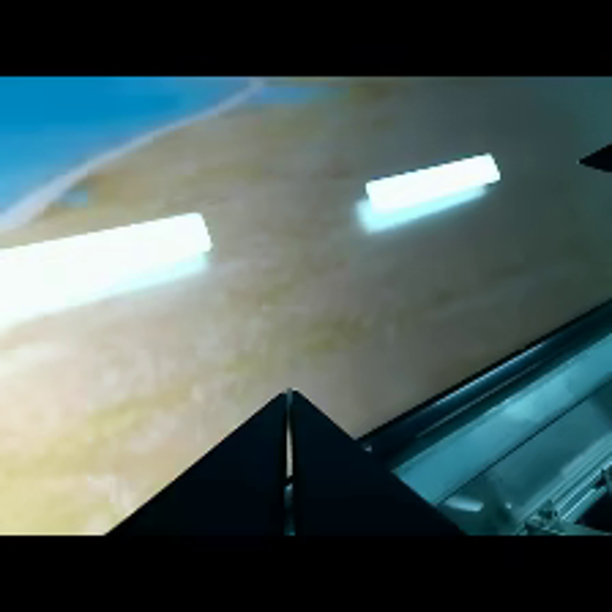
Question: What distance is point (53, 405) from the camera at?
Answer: 0.364 meters.

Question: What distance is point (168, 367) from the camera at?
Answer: 0.408 meters.

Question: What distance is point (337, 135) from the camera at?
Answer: 0.523 meters.

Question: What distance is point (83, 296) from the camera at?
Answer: 0.386 meters.

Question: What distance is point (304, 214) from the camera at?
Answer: 0.487 meters.

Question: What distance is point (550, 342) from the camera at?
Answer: 0.651 meters.

